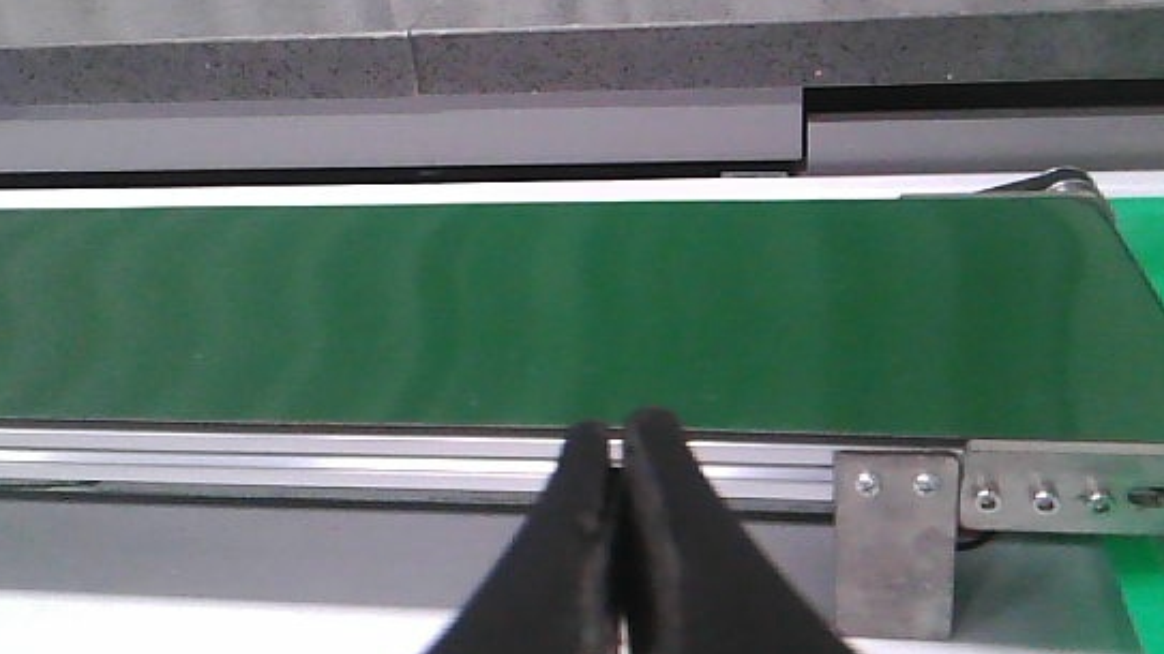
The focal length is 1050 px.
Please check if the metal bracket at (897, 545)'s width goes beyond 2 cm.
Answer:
yes
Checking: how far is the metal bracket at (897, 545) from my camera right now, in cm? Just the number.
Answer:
28.6
